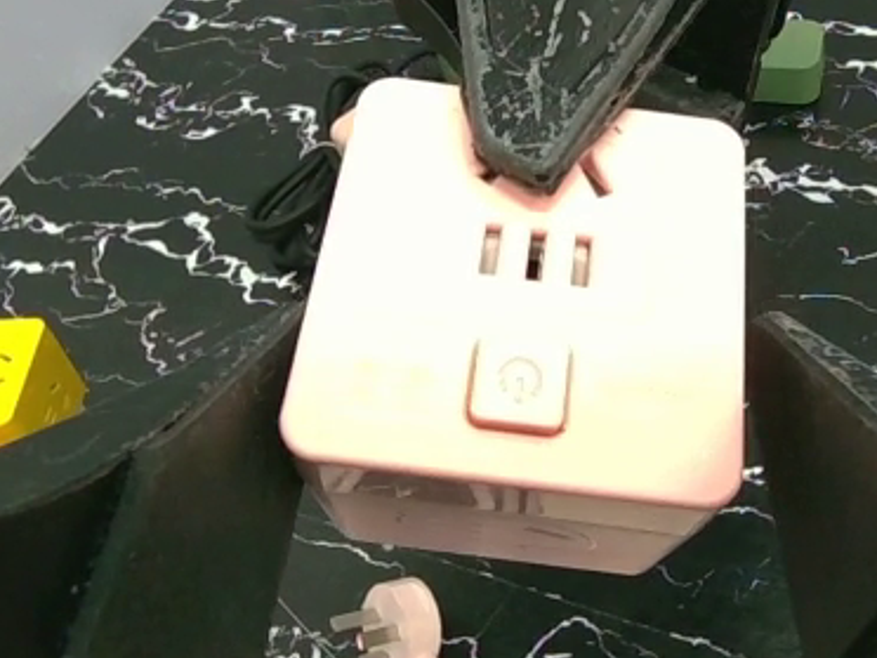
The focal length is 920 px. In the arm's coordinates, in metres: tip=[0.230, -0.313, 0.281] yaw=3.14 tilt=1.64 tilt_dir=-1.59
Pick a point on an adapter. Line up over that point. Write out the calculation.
Adapter: pixel (512, 387)
Going straight down, the gripper lands at: (533, 339)
Error right in the picture: about 0.002 m
Error up in the picture: about -0.025 m
Picture right, in the arm's axes = (cos(yaw), sin(yaw)) = (cos(3.14), sin(3.14)) = (-1.000, 0.002)
Picture up, in the arm's axes = (-sin(yaw), cos(yaw)) = (-0.002, -1.000)
Move = error right * picture right + error up * picture up = 0.002 * (-1.000, 0.002) + (-0.025) * (-0.002, -1.000) = (-0.002, 0.025) m
New position = tip + move = (0.230, -0.313) + (-0.002, 0.025) = (0.228, -0.288) m
Length of the move = sqrt((-0.002)^2 + 0.025^2) = 0.025 m
Lined up already (within 0.02 m)? 0.025 >= 0.02, so no
